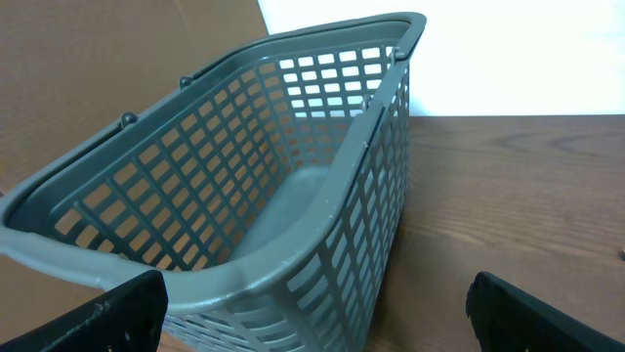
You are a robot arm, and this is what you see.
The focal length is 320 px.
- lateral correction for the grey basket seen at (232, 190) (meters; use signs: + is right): -0.123
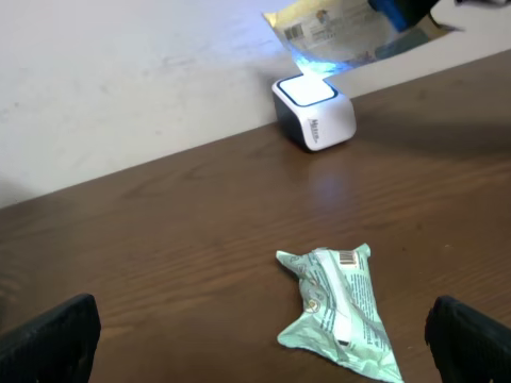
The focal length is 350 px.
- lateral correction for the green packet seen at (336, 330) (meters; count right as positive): +0.052
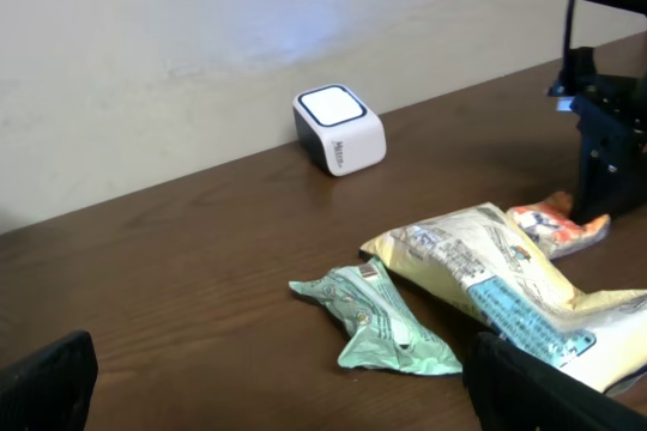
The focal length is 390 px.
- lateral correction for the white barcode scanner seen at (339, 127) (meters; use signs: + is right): +0.077
